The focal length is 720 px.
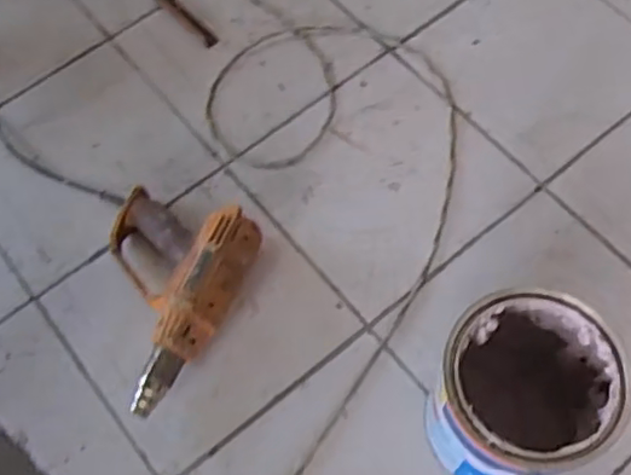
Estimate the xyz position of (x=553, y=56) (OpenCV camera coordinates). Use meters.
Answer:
(0.351, -0.268, 1.060)

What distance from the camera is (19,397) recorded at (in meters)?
0.892

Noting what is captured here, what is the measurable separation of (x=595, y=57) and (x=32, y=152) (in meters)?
0.833

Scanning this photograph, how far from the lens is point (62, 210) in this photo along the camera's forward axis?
1.000m

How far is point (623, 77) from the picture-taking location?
3.394ft

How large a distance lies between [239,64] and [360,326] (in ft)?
1.486

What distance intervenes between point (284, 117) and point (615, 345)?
1.918 feet

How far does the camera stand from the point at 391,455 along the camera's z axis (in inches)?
32.48

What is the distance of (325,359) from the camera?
0.867m

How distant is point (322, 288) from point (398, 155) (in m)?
0.226

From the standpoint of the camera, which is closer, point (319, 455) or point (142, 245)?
point (319, 455)

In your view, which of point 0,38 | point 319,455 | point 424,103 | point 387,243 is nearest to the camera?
point 319,455

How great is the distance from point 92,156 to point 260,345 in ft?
1.286

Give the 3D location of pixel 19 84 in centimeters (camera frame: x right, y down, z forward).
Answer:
(-45.9, -23.8, 112.0)

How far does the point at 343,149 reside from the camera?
101.0 cm

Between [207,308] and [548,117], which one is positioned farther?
[548,117]

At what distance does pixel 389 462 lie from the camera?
822 mm

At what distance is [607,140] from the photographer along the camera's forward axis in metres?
0.992

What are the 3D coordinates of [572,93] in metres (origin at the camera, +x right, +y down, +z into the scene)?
(0.367, -0.205, 1.025)

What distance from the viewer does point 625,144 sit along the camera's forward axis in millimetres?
990

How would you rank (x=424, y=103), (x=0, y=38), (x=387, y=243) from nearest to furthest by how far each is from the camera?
(x=387, y=243) → (x=424, y=103) → (x=0, y=38)

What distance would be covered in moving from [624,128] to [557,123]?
91 millimetres

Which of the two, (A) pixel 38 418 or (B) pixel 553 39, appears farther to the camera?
(B) pixel 553 39
